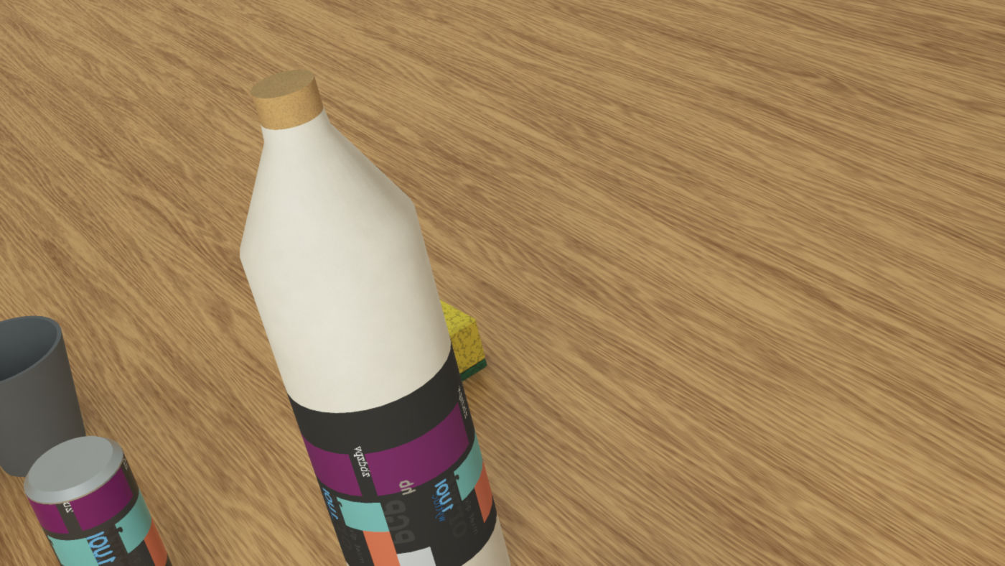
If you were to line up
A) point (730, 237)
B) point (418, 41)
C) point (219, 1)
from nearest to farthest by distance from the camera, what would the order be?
1. point (730, 237)
2. point (418, 41)
3. point (219, 1)

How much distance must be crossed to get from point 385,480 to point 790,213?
18.70 inches

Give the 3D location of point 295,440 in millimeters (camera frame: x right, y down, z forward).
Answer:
(-139, 105, 956)

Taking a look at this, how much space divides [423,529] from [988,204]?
522 millimetres

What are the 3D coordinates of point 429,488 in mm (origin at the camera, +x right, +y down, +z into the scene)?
(-37, 104, 728)

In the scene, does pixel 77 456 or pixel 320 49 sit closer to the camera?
pixel 77 456

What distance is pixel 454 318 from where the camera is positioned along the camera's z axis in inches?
38.14

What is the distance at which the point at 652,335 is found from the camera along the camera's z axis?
97.5cm

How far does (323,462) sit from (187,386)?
0.34 meters

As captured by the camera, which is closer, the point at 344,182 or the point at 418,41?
the point at 344,182

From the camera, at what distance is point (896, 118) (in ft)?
3.83

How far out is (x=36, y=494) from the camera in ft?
2.40

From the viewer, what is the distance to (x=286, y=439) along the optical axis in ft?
3.15

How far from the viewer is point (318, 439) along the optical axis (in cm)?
71.7

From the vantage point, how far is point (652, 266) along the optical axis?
1.05 meters

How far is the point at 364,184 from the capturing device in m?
0.67

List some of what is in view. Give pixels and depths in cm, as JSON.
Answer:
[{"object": "bottle", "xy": [362, 343], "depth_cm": 67.7}]

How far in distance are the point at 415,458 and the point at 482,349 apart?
0.871 ft
